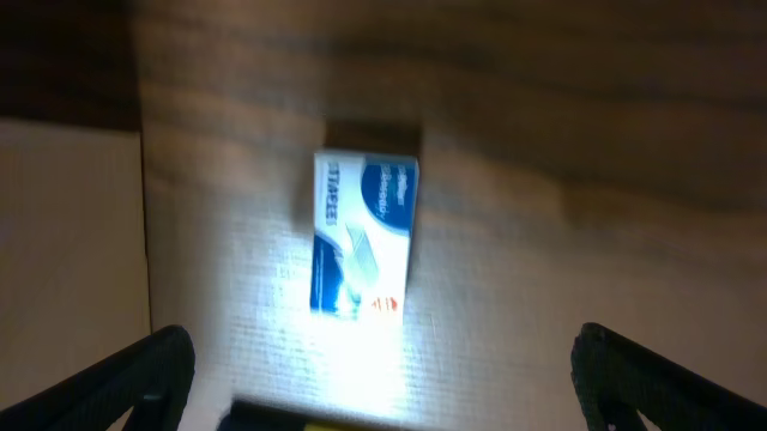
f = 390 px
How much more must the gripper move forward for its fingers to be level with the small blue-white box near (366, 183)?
0.036 m
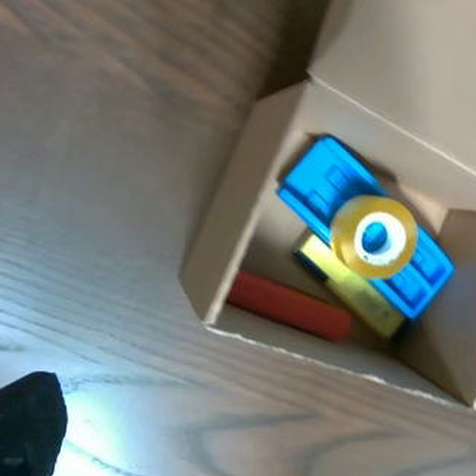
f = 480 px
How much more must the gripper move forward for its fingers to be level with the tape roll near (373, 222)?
0.220 m
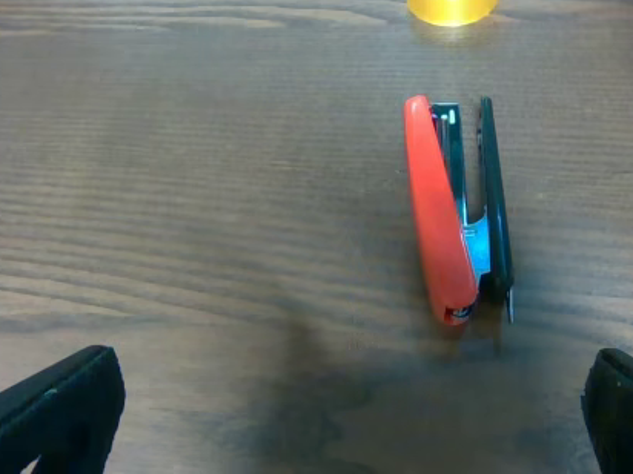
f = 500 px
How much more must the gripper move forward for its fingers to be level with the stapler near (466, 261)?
0.079 m
